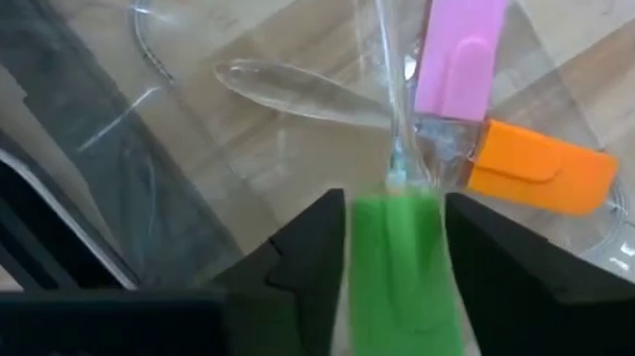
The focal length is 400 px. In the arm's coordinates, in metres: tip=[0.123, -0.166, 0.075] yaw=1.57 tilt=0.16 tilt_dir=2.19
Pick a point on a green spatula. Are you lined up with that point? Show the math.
Green spatula: pixel (399, 263)
Where the gripper would land: (395, 206)
Offset right in the picture ≈ -0.002 m
Offset up in the picture ≈ -0.011 m
Picture right, in the arm's axes = (cos(yaw), sin(yaw)) = (cos(1.57), sin(1.57)) = (0.001, 1.000)
Picture up, in the arm's axes = (-sin(yaw), cos(yaw)) = (-1.000, 0.001)
Move = offset right × picture right + offset up × picture up = -0.002 × (0.001, 1.000) + (-0.011) × (-1.000, 0.001) = (0.011, -0.002) m
Target = tip + move = (0.123, -0.166) + (0.011, -0.002) = (0.134, -0.168) m
Length of the move = √(0.011² + (-0.002)²) = 0.011 m
Lined up (within 0.02 m)? 0.011 < 0.02, so yes
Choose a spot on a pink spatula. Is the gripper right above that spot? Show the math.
Pink spatula: pixel (461, 47)
Where the gripper would land: (395, 206)
Offset right in the picture ≈ 0.043 m
Offset up in the picture ≈ 0.040 m
Picture right, in the arm's axes = (cos(yaw), sin(yaw)) = (cos(1.57), sin(1.57)) = (0.001, 1.000)
Picture up, in the arm's axes = (-sin(yaw), cos(yaw)) = (-1.000, 0.001)
Move = offset right × picture right + offset up × picture up = 0.043 × (0.001, 1.000) + 0.040 × (-1.000, 0.001) = (-0.040, 0.043) m
Target = tip + move = (0.123, -0.166) + (-0.040, 0.043) = (0.083, -0.123) m
Length of the move = √((-0.040)² + 0.043²) = 0.059 m
Lined up (within 0.02 m)? 0.059 ≥ 0.02, so no
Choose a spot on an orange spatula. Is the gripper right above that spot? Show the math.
Orange spatula: pixel (542, 163)
Where the gripper would land: (395, 206)
Offset right in the picture ≈ 0.081 m
Offset up in the picture ≈ -0.011 m, ignoring height (the point only appears above the landing spot because of the viewpoint)
Picture right, in the arm's axes = (cos(yaw), sin(yaw)) = (cos(1.57), sin(1.57)) = (0.001, 1.000)
Picture up, in the arm's axes = (-sin(yaw), cos(yaw)) = (-1.000, 0.001)
Move = offset right × picture right + offset up × picture up = 0.081 × (0.001, 1.000) + (-0.011) × (-1.000, 0.001) = (0.011, 0.081) m
Target = tip + move = (0.123, -0.166) + (0.011, 0.081) = (0.134, -0.085) m
Length of the move = √(0.011² + 0.081²) = 0.082 m
Lined up (within 0.02 m)? 0.082 ≥ 0.02, so no
